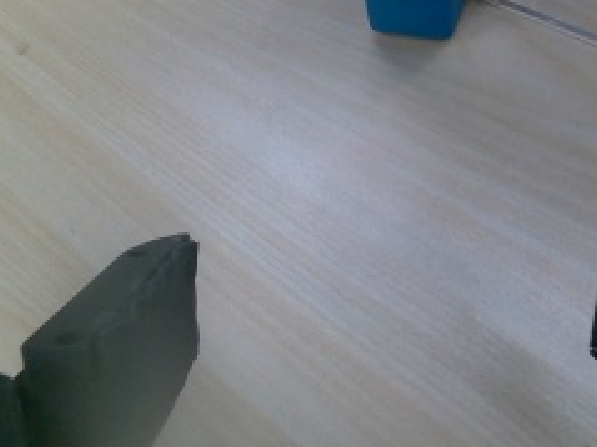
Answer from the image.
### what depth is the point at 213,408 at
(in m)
0.156

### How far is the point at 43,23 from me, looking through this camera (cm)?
22.9

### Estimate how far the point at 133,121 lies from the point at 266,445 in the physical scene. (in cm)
12.0

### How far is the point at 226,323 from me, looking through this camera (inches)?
6.5

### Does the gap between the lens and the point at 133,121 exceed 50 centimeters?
no

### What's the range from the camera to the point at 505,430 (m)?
0.135

